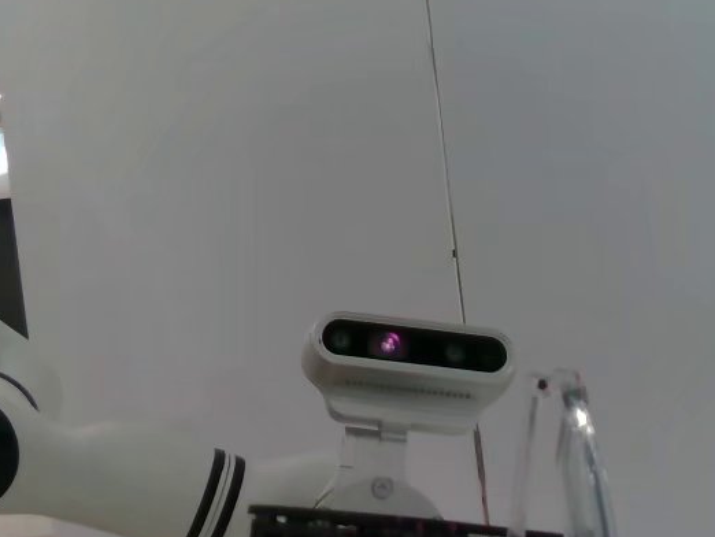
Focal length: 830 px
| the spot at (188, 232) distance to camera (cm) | 75.6 |
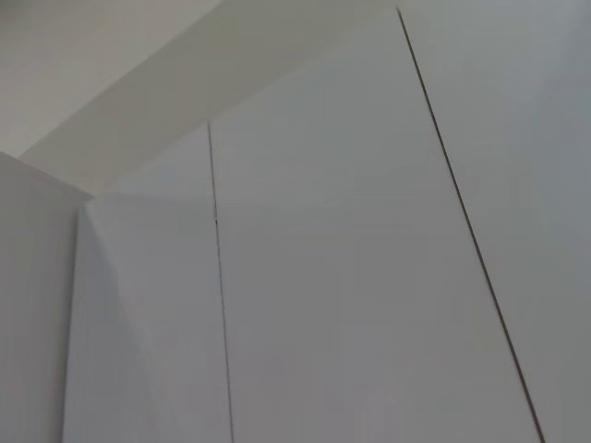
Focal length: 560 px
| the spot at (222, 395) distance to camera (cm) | 79.7 |
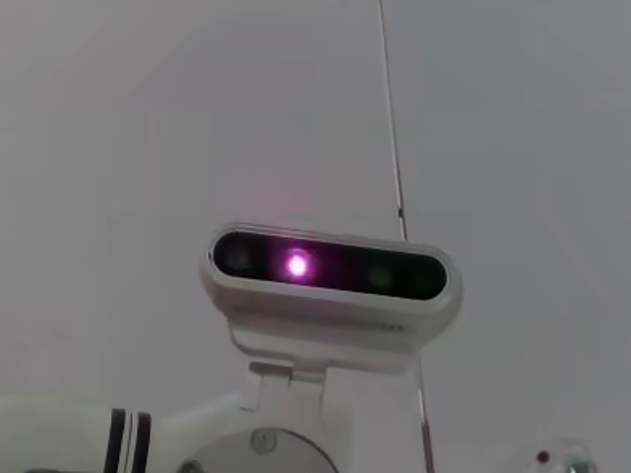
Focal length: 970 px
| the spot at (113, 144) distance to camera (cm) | 73.8 |
